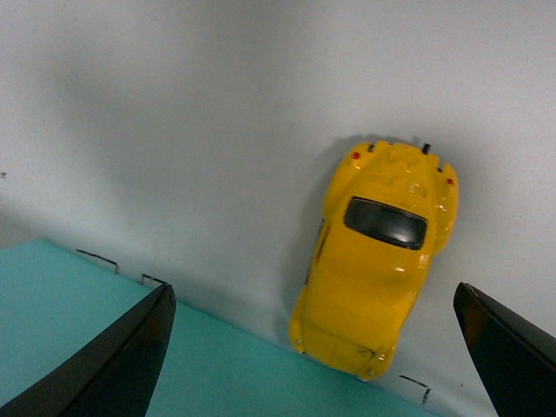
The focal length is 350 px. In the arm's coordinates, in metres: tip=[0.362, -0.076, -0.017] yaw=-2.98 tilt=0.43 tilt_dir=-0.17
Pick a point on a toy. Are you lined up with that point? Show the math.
Toy: at (378, 255)
Going straight down, the gripper lands at: (324, 260)
Offset right in the image ≈ 0.017 m
Offset up in the image ≈ 0.006 m
Image right, in the arm's axes = (cos(yaw), sin(yaw)) = (cos(-2.98), sin(-2.98)) = (-0.987, -0.161)
Image up, in the arm's axes = (-sin(yaw), cos(yaw)) = (0.161, -0.987)
Move = offset right · image right + offset up · image up = 0.017 · (-0.987, -0.161) + 0.006 · (0.161, -0.987) = (-0.016, -0.009) m
Goal = tip + move = (0.362, -0.076) + (-0.016, -0.009) = (0.346, -0.085) m
Distance to move = √((-0.016)² + (-0.009)²) = 0.018 m
Lined up (within 0.02 m)? 0.018 < 0.02, so yes
